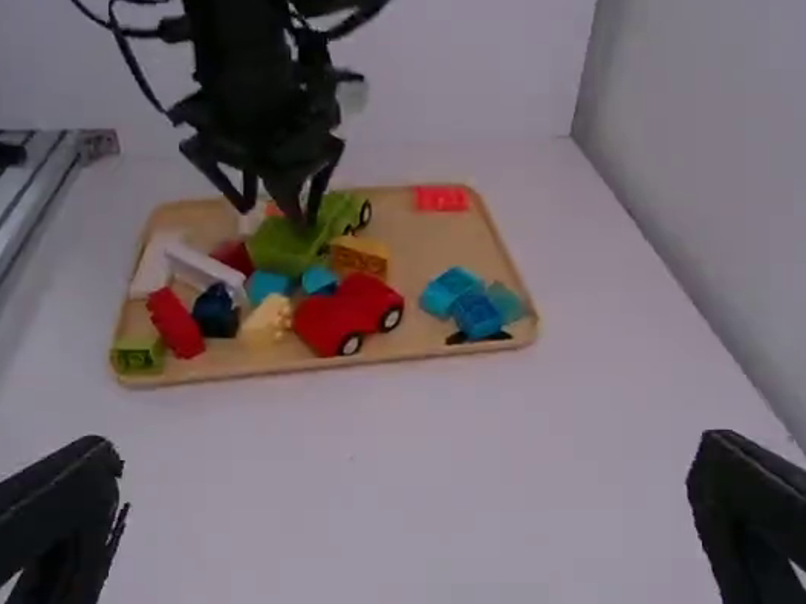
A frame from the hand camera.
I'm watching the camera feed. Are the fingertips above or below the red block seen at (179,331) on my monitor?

Below.

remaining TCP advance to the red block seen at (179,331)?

Approximately 34.7 centimetres.

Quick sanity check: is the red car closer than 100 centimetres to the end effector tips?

Yes.

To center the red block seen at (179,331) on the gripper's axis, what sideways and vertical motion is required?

Left by 18.9 centimetres, down by 20.7 centimetres.

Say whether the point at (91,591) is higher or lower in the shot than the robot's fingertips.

Lower.

